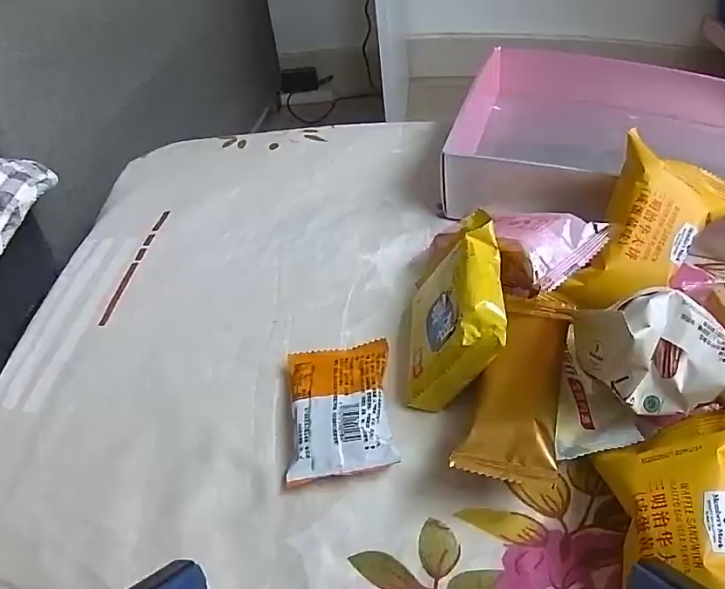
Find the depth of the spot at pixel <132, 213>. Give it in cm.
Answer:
About 45.6cm
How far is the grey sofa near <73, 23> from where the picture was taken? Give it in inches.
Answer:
About 21.8in
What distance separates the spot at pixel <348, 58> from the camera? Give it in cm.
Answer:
About 125.9cm
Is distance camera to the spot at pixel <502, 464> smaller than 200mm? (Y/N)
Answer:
N
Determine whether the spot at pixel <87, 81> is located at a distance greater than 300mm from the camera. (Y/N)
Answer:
Y
